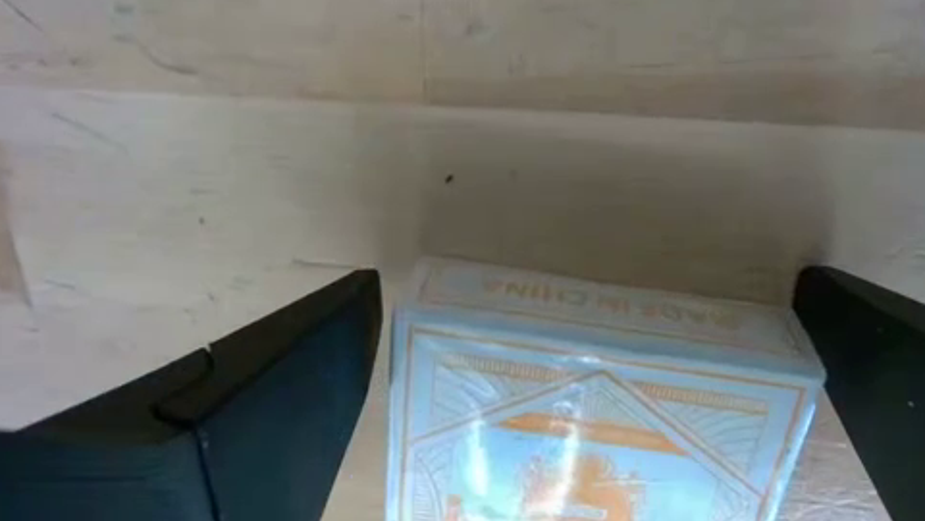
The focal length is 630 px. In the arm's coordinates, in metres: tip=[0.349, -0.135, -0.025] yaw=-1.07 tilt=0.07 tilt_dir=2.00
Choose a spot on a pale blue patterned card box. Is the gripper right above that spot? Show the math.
Pale blue patterned card box: pixel (606, 417)
Going straight down, the gripper lands at: (600, 292)
Gap right in the picture ≈ 0.000 m
Gap up in the picture ≈ -0.007 m
Picture right, in the arm's axes = (cos(yaw), sin(yaw)) = (cos(-1.07), sin(-1.07)) = (0.480, -0.877)
Picture up, in the arm's axes = (-sin(yaw), cos(yaw)) = (0.877, 0.480)
Move = gap right * picture right + gap up * picture up = 0.000 * (0.480, -0.877) + (-0.007) * (0.877, 0.480) = (-0.006, -0.003) m
Target = tip + move = (0.349, -0.135) + (-0.006, -0.003) = (0.343, -0.138) m
Distance to move = sqrt((-0.006)^2 + (-0.003)^2) = 0.007 m
Lined up (within 0.02 m)? 0.007 < 0.02, so yes
